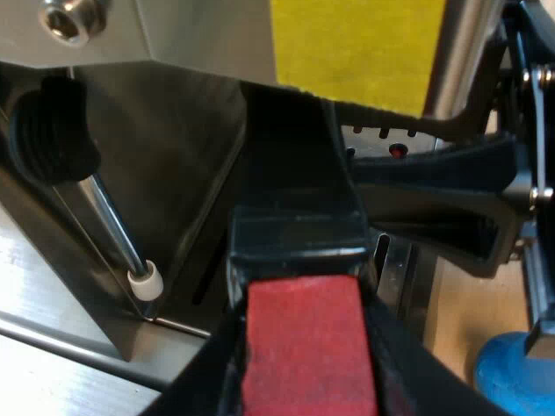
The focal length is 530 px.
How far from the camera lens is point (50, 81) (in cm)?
14.9

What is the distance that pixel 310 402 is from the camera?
0.247 ft

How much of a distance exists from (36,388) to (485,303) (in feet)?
0.788

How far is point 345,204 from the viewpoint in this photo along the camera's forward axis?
0.307 ft

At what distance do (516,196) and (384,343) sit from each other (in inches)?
3.80

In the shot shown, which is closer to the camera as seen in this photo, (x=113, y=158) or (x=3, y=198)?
(x=3, y=198)

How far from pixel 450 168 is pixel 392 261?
0.094m

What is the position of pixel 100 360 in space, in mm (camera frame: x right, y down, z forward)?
(-79, 68, 240)

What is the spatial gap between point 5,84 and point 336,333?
11.3 cm

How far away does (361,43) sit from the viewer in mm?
83

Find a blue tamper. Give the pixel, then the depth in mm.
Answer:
[514,375], 258 mm

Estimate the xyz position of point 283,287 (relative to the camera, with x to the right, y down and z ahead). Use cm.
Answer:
(0.1, 1.3, 8.7)

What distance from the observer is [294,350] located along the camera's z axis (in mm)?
80

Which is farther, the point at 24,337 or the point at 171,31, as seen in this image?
the point at 24,337

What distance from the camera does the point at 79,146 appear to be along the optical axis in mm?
156

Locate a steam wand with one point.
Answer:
(114, 221)

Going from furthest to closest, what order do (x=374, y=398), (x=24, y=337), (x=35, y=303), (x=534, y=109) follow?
(x=24, y=337), (x=35, y=303), (x=534, y=109), (x=374, y=398)

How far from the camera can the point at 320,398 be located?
76 millimetres

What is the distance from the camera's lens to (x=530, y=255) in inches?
6.86
